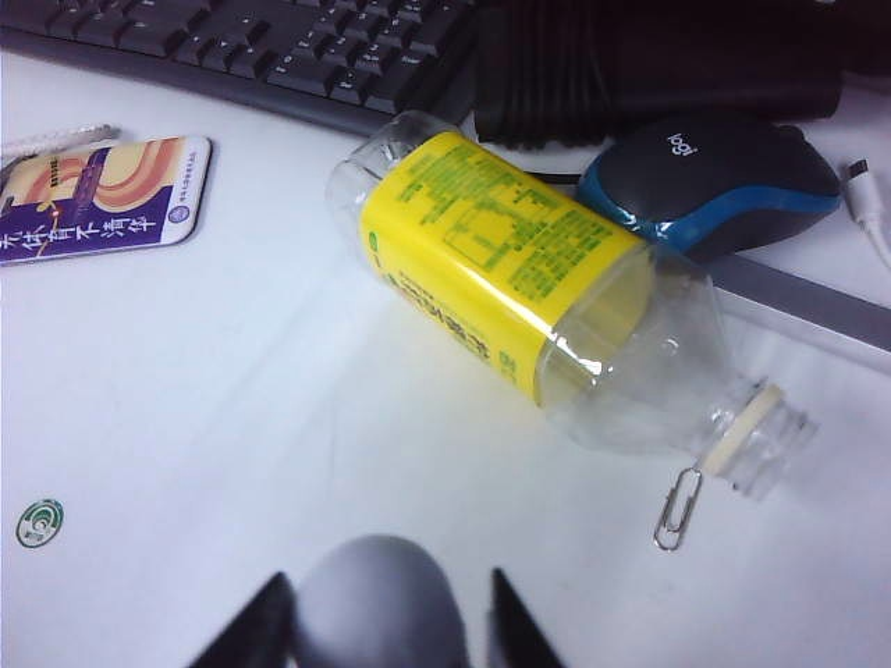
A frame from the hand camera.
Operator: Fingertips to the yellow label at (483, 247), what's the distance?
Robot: Around 12.1 centimeters
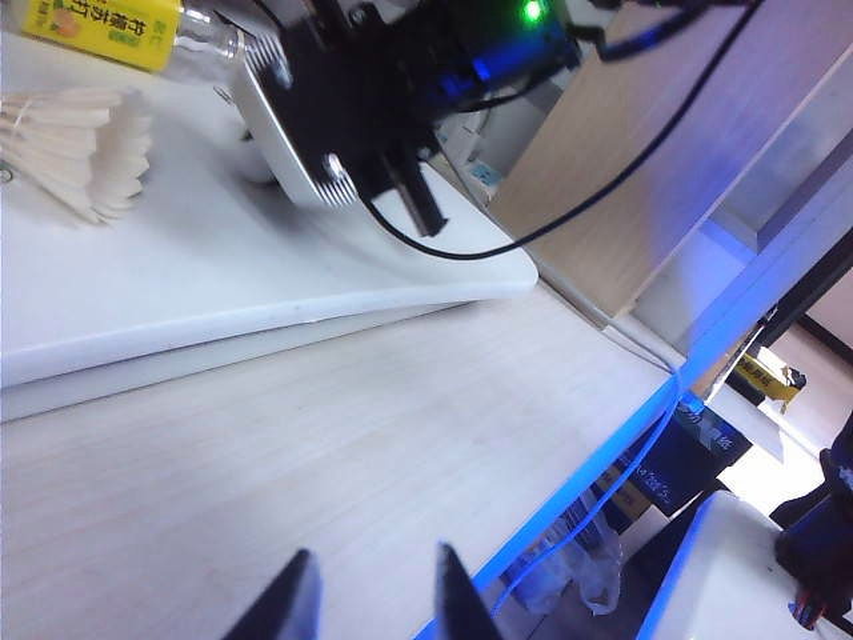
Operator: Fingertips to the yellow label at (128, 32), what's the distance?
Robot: Around 42.0 centimeters
